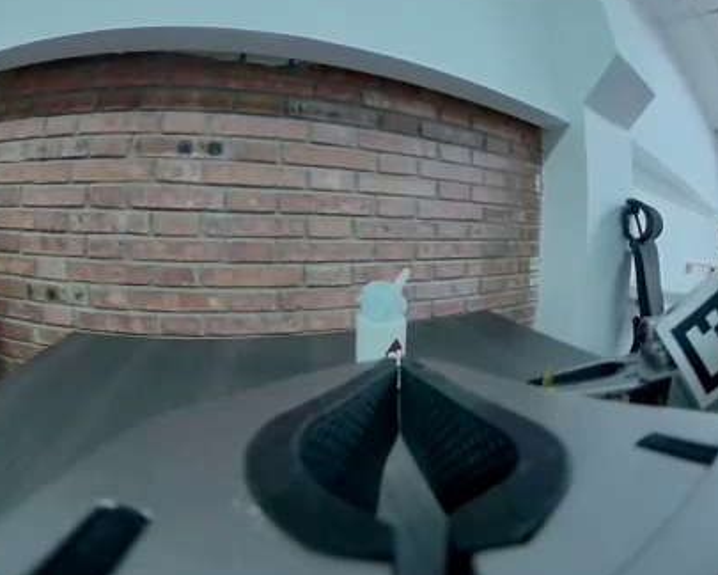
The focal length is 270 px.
<question>Depth reading at the spot at x=584, y=16? A rough figure will do. Tell me briefly.</question>
<answer>Somewhere near 40 centimeters.</answer>
<question>How far apart, point to point, are the spot at x=346, y=299 and the spot at x=584, y=16? A rough figure will do. Tell me briefly.</question>
<answer>Estimated: 122 centimeters.</answer>
<question>Judging from the image, how far is the spot at x=309, y=16 from the spot at x=617, y=100? A rough figure will do. Tell me briefly.</question>
<answer>I get 105 centimeters.</answer>
<question>What is the distance between the camera and the spot at x=594, y=13? A rough figure will do. Tell me briefly.</question>
<answer>36 centimeters, roughly.</answer>
<question>What distance is the spot at x=500, y=242 from the camera at? A rough figure will do. Tell me briefly.</question>
<answer>The depth is 79 centimeters.</answer>
<question>What's the distance from my viewpoint to the spot at x=617, y=100? A rough figure will do. Tell me briefly.</question>
<answer>About 52 centimeters from the camera.</answer>
<question>Give the depth of the spot at x=346, y=299 relative to the camera. A rough figure will do. Tell me briefly.</question>
<answer>69 centimeters or so.</answer>
